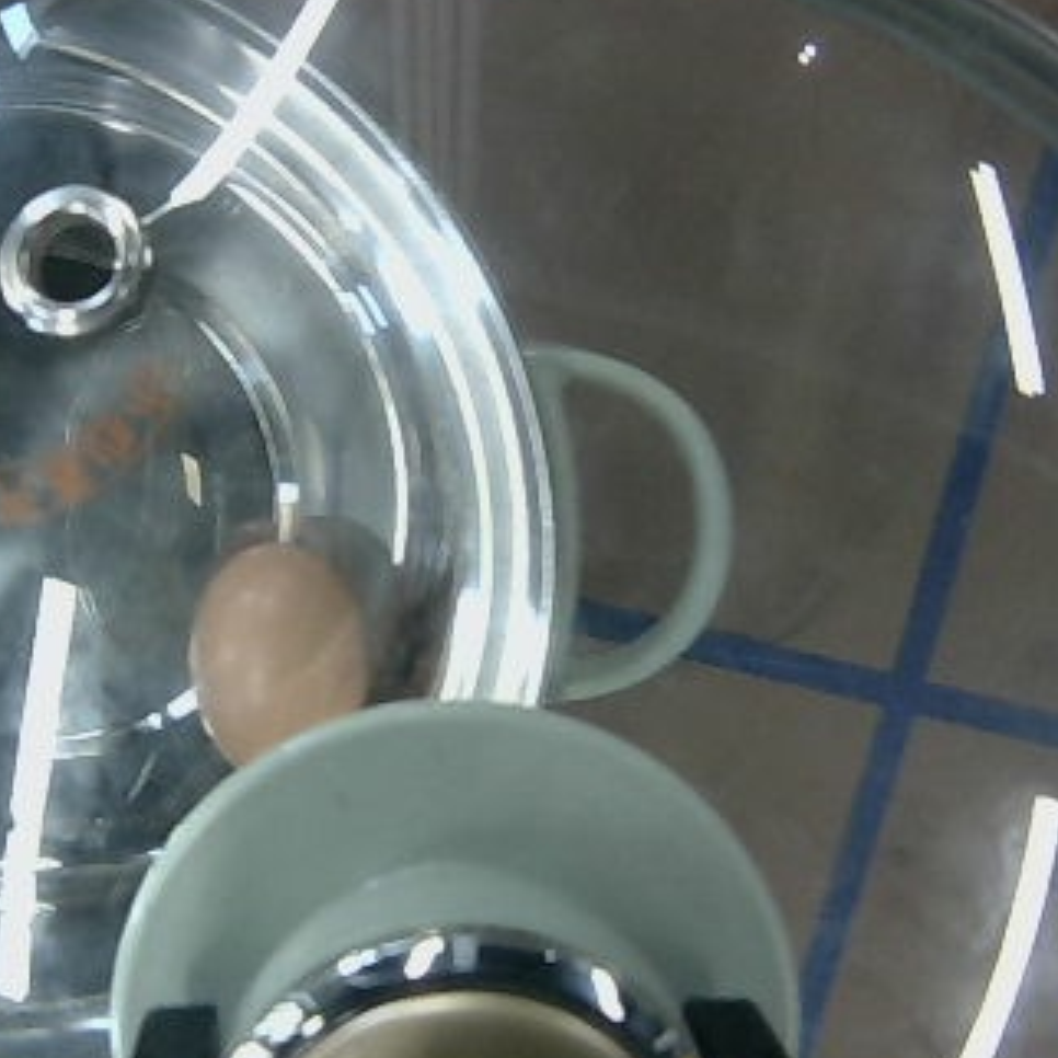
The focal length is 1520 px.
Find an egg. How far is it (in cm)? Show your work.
Pixel: (277, 652)
Edge pixels: (195, 681), (356, 601)
Apparent span = √((356 − 195)² + (681 − 601)²) = 180 px
Real span ≈ 3.5 cm
Distance from the camera = focal length × real span / apparent span = 1520 × 3.5 / 180 = 29.6 cm
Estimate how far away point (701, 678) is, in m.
0.434
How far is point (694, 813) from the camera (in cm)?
15.9
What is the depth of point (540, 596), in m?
0.286
